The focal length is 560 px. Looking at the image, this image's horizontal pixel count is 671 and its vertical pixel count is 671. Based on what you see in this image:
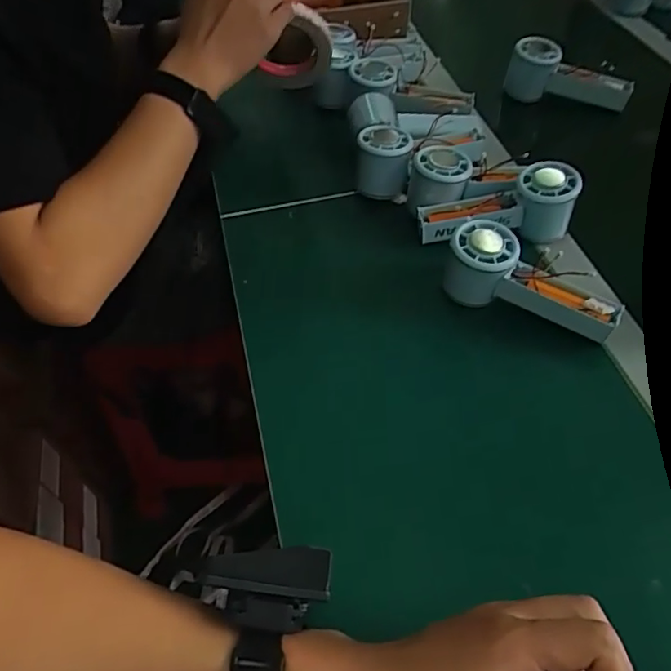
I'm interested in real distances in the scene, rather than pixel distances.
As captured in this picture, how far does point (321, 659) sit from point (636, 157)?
71.2cm

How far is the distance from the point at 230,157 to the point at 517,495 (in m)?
0.554

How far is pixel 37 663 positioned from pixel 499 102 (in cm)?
78.0

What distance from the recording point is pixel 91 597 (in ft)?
0.987

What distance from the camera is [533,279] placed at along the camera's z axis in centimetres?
47.3

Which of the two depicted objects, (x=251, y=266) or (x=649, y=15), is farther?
(x=649, y=15)

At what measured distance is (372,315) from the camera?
54.3 centimetres

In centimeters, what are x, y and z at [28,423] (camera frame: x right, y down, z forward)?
(-48.1, 13.8, 87.9)

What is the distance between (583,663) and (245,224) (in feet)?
1.576

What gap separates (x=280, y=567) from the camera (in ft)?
0.995

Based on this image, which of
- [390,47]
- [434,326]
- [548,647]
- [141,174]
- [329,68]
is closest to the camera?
[548,647]

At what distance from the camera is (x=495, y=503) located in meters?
0.582

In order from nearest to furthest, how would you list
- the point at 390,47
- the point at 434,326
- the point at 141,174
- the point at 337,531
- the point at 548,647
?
the point at 548,647, the point at 141,174, the point at 434,326, the point at 337,531, the point at 390,47

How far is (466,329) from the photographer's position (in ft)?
1.714

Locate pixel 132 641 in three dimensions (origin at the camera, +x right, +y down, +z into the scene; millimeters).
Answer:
(-106, 159, 292)

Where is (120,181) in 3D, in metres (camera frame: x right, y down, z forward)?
(-0.173, -0.124, 0.450)

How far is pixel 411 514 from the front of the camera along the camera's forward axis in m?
0.587

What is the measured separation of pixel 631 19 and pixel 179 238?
0.780 metres

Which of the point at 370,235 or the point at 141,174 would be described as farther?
the point at 370,235

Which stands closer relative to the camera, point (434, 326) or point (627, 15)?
point (434, 326)

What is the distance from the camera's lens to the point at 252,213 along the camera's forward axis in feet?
1.972

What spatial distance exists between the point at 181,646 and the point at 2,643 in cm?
9.1

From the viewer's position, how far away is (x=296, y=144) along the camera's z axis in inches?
29.77
